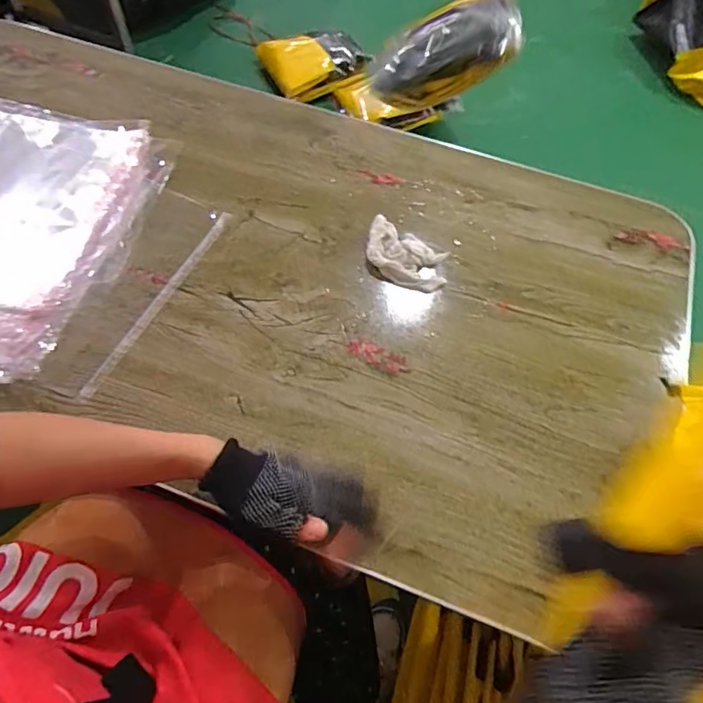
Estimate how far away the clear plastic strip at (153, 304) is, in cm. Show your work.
Edges: (229, 214), (79, 401)
True span ≈ 28.6 cm
Span in pixels = sqrt((229 - 79)^2 + (401 - 214)^2) = 240 px
Focal length ≈ 520 px
Distance from the camera = focal length * true span / span in pixels = 520 * 28.6 / 240 = 62.0 cm
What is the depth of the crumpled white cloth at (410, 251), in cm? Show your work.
Edges: (368, 236), (447, 282)
True span ≈ 11.4 cm
Span in pixels = sqrt((447 - 368)^2 + (282 - 236)^2) = 91 px
Distance from the camera = focal length * true span / span in pixels = 520 * 11.4 / 91 = 65.1 cm
